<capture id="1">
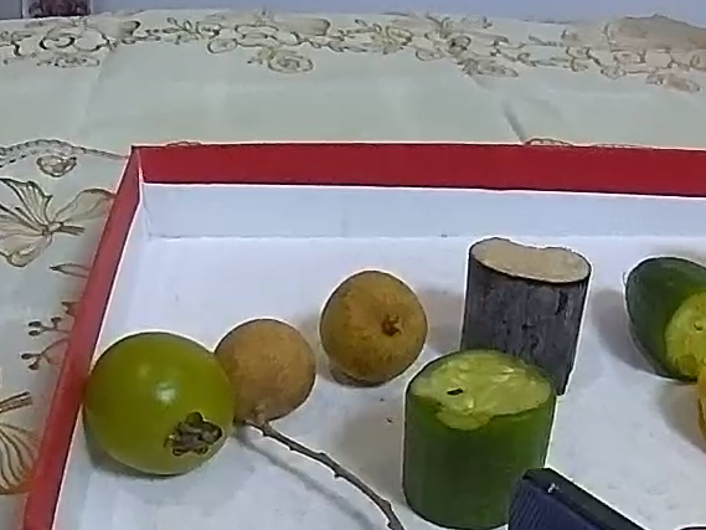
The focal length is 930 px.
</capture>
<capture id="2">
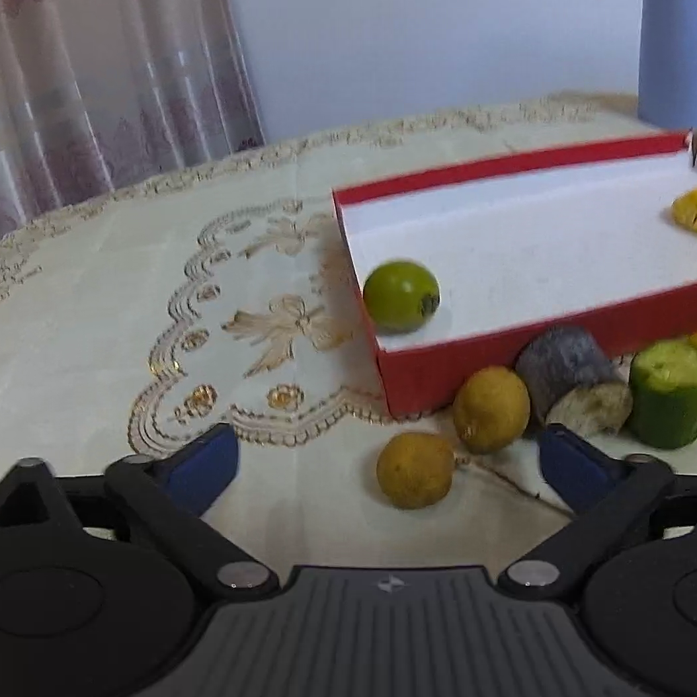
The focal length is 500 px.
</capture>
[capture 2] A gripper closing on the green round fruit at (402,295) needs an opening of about 36 mm.
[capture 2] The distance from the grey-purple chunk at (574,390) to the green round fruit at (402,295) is 98 mm.
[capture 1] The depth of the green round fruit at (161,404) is 208 mm.
